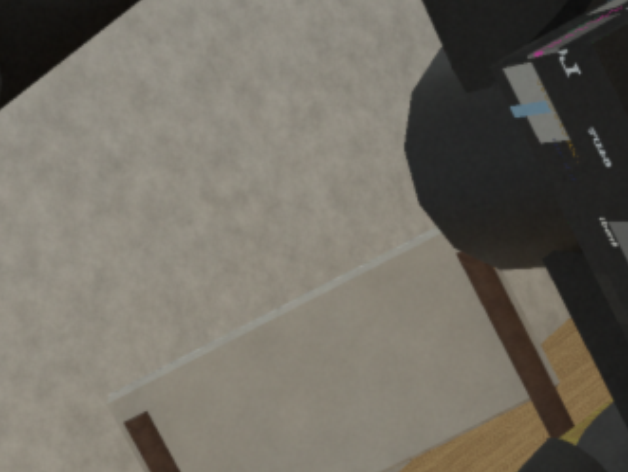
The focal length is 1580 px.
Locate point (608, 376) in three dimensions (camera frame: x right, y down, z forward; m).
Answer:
(0.110, 0.053, 0.598)

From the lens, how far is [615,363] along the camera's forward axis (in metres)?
0.586

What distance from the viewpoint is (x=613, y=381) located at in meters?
0.595

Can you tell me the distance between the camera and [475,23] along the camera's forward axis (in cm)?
56.1

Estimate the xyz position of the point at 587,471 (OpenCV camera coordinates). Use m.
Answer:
(0.059, 0.051, 0.347)

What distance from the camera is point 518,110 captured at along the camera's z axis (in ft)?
1.482

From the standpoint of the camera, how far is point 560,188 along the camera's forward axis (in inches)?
17.86

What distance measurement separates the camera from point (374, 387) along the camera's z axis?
63.42 inches

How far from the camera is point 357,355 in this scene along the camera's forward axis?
63.22 inches

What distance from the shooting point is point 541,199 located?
21.70 inches

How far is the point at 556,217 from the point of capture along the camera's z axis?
1.811 feet
